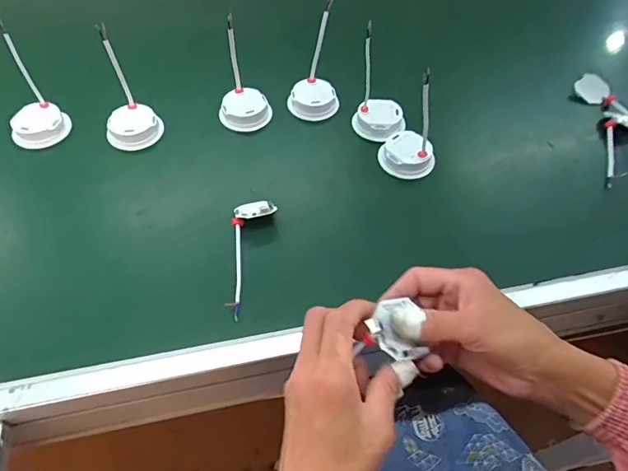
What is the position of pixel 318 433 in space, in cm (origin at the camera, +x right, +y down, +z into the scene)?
(0.3, 12.5, 29.0)

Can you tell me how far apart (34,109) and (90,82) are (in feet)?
1.15

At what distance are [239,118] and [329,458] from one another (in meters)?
0.45

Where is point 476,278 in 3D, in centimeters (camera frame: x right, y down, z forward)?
(12.8, 3.4, 36.4)

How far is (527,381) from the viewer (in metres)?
0.34

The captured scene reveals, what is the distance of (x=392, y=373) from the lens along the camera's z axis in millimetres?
339

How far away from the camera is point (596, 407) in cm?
33.2

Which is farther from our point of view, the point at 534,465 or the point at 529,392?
the point at 534,465

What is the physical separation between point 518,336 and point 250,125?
17.15 inches

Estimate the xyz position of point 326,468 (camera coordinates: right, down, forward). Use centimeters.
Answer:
(0.8, 14.5, 28.6)

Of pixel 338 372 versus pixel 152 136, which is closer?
pixel 338 372

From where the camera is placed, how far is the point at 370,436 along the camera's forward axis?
0.988 feet

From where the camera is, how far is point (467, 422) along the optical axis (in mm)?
638

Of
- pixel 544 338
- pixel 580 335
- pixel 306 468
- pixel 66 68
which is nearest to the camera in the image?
pixel 306 468

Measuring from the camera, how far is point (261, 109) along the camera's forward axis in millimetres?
628

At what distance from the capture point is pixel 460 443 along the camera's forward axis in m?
0.61

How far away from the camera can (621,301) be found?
55.3 cm

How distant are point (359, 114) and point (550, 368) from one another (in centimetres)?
40.4

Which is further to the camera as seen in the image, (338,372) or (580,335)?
(580,335)

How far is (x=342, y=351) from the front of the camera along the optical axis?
30.6 centimetres

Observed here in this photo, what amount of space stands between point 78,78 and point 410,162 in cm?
70.7

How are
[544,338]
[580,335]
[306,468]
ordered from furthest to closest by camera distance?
[580,335]
[544,338]
[306,468]

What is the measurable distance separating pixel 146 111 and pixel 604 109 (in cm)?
62.9
